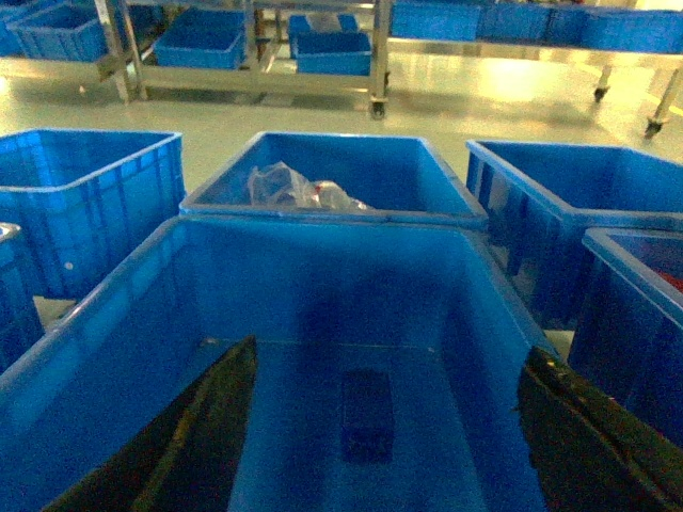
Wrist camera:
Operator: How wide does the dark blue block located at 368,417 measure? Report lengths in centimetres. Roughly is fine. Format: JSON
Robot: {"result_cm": 4}
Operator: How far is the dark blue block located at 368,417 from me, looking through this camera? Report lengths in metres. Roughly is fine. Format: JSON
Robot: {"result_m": 0.37}
